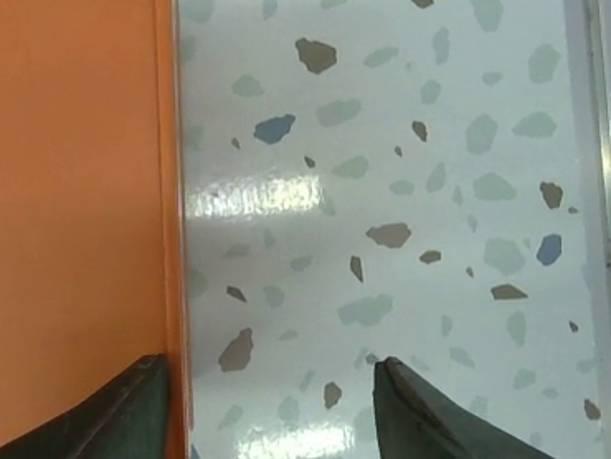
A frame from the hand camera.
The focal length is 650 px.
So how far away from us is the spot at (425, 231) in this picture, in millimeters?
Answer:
312
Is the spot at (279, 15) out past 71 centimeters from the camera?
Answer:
No.
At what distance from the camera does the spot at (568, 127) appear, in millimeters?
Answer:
325
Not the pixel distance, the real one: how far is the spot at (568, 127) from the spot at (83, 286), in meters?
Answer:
0.259
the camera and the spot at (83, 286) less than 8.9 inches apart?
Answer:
Yes.
